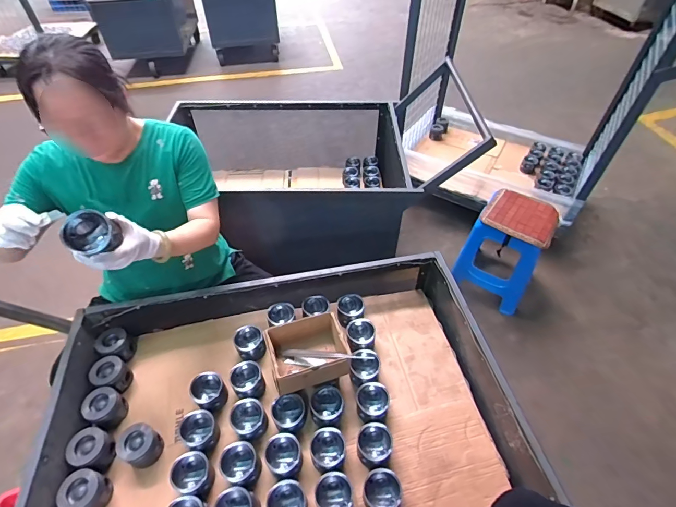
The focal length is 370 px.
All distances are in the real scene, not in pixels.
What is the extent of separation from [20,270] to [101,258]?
68.40 inches

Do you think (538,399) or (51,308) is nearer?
(538,399)

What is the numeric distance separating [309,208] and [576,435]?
4.086 feet

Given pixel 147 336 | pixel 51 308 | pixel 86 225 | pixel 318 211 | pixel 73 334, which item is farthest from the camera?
pixel 51 308

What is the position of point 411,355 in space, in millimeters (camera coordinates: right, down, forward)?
(217, 300, 1091)

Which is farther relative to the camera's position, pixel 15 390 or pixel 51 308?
pixel 51 308

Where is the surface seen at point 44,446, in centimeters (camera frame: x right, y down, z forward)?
(-65.0, 42.8, 82.1)

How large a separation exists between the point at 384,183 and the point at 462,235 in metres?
0.585

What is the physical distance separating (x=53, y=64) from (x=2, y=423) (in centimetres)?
157.3

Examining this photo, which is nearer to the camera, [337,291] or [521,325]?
[337,291]

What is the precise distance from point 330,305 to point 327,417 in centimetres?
35.2

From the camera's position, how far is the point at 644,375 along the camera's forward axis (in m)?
1.395

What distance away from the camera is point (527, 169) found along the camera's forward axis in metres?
2.060

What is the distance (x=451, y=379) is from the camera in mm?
1025

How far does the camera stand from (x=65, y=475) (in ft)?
2.759

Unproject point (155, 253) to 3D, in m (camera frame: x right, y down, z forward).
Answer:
(-0.413, 0.001, 0.839)

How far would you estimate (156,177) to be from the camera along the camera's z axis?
0.980 m

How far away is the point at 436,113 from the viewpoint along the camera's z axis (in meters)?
2.412

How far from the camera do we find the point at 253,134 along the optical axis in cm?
213.6

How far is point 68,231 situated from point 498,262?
6.017ft

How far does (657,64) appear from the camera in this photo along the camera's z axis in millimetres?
1256

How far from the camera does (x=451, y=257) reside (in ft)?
7.047

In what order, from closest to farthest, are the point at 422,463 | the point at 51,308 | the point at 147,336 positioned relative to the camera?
the point at 422,463 → the point at 147,336 → the point at 51,308
